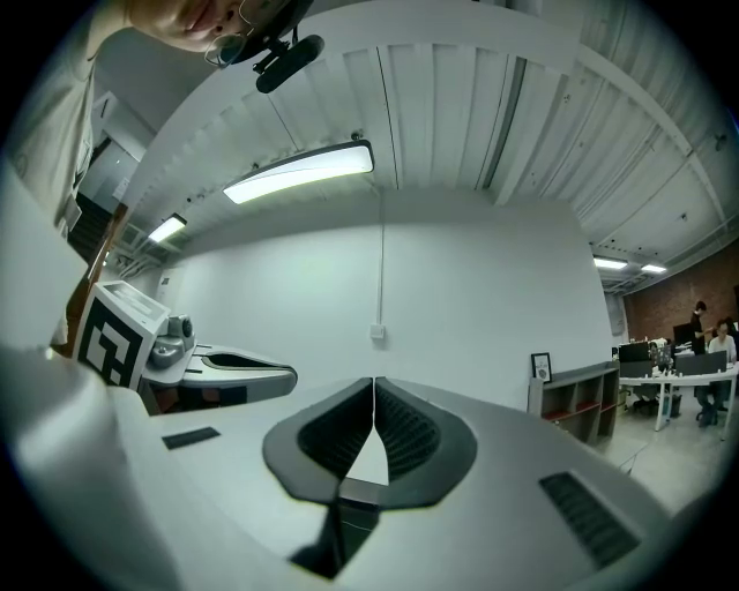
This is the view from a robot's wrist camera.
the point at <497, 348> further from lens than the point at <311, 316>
No

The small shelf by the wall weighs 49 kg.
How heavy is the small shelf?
49 kg

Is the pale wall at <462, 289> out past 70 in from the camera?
No

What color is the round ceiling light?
The ceiling light is not round; it is a long, narrow fixture giving white light.

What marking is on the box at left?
A black and white square marker pattern

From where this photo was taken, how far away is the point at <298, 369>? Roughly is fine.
Approx. 46 in

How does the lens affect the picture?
Fisheye distortion with dark corners

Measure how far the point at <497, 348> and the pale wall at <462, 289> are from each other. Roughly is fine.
Approx. 17 in

